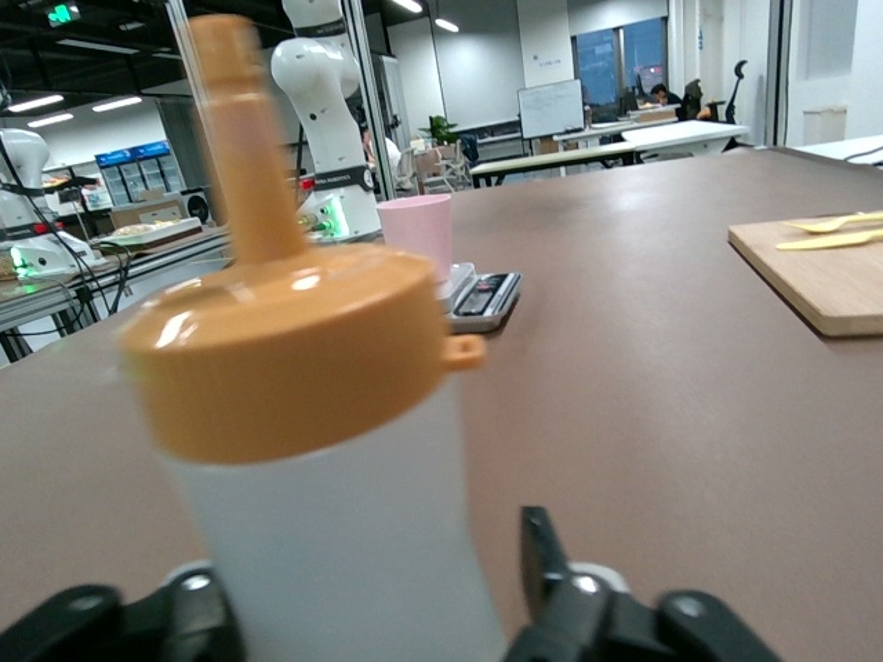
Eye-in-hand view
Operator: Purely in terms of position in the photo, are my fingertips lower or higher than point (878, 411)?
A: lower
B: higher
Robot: A
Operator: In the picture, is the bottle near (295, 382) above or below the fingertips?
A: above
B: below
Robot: A
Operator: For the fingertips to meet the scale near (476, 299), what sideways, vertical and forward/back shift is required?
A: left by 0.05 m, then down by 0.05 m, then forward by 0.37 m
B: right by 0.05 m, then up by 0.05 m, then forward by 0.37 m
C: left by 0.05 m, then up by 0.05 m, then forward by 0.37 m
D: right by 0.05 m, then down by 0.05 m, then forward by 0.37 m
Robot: B
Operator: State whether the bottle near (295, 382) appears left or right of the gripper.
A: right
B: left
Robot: B
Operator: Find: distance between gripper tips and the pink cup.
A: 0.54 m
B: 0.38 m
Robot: B
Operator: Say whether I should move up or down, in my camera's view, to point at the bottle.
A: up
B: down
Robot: A
